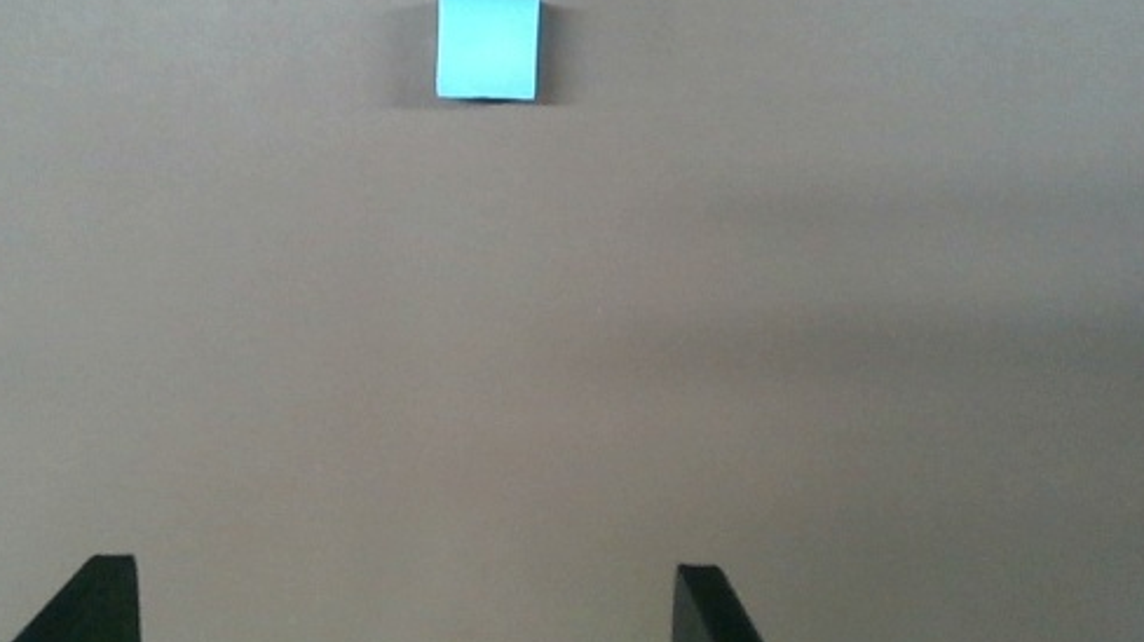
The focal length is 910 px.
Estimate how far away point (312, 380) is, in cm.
64.8
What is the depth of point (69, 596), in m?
0.13
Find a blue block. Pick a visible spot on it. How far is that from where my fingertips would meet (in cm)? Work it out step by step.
Where the fingertips would meet: at (407, 615), depth ≈ 16.4 cm
Blue block: at (486, 29), depth ≈ 53.5 cm
Ahead = object depth - fingertip depth = 53.5 - 16.4 = 37.1 cm
Right of the fingertips ≈ 2.3 cm
Down from the fingertips ≈ -20.6 cm
Total distance = sqrt(ahead^2 + right^2 + down^2) = sqrt(37.1^2 + 2.3^2 + (-20.6)^2) = 42.5 cm
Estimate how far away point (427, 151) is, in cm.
61.0
